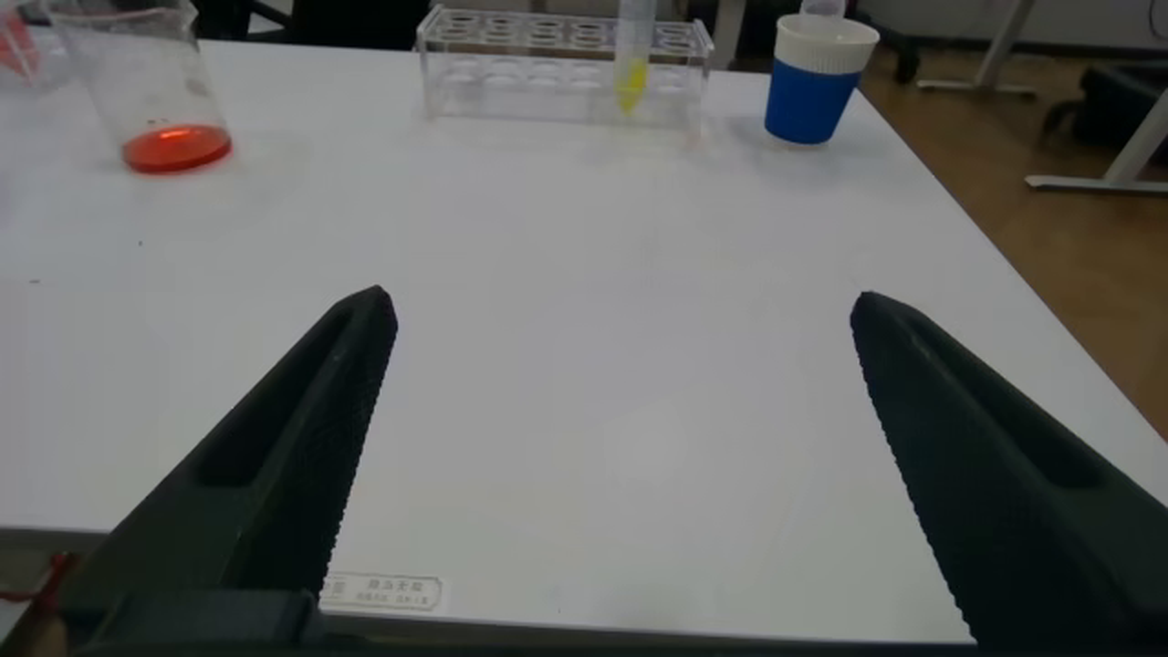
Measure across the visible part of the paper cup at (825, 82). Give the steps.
True size ~ 6.3 cm
Edge pixels: (773, 75), (854, 86)
Apparent size = sqrt((854 - 773)**2 + (86 - 75)**2) = 82 px
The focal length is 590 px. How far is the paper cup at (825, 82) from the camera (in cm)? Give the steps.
Depth = focal length * true size / apparent size = 590 * 6.3 / 82 = 45.3 cm
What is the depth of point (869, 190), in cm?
45.9
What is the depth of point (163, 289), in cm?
33.6
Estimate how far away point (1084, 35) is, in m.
3.127
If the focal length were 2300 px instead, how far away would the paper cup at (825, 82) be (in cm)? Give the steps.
Depth = focal length * true size / apparent size = 2300 * 6.3 / 82 = 176.7 cm
